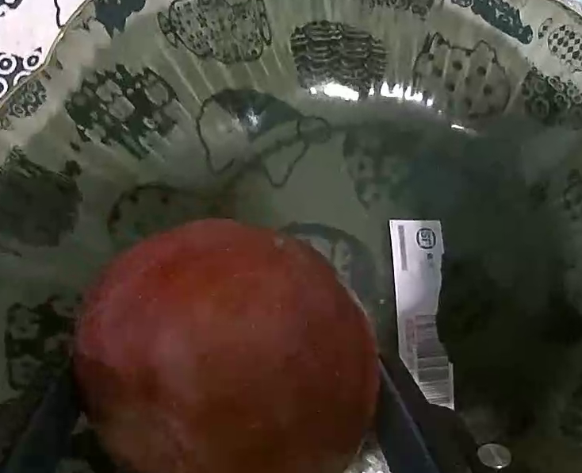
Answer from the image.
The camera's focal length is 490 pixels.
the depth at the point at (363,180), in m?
0.177 meters

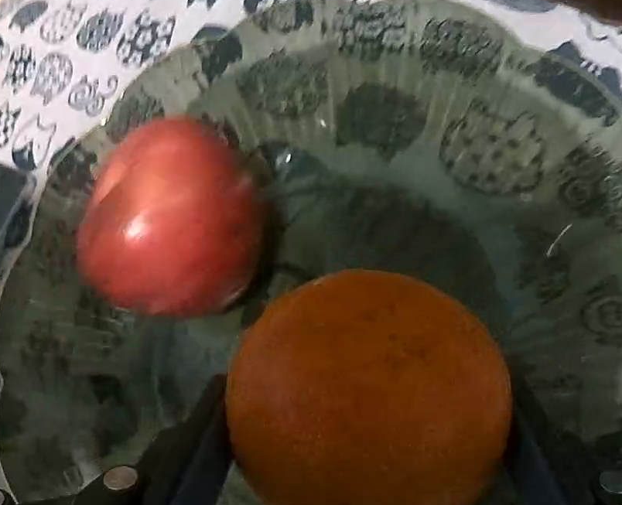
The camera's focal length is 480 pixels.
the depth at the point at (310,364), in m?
0.091 meters

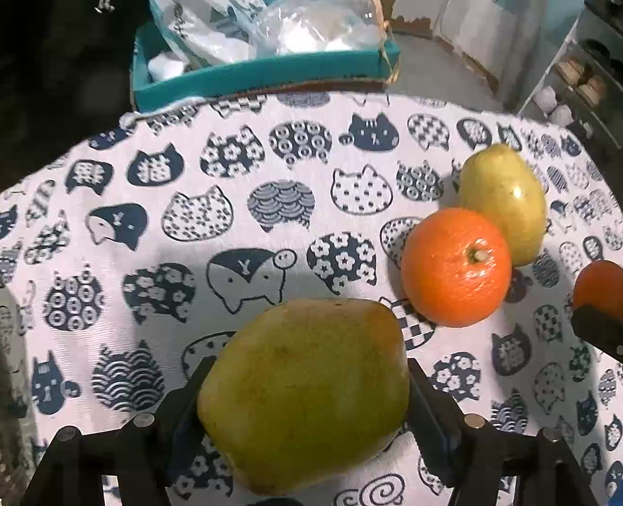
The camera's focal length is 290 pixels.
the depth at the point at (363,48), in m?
0.327 meters

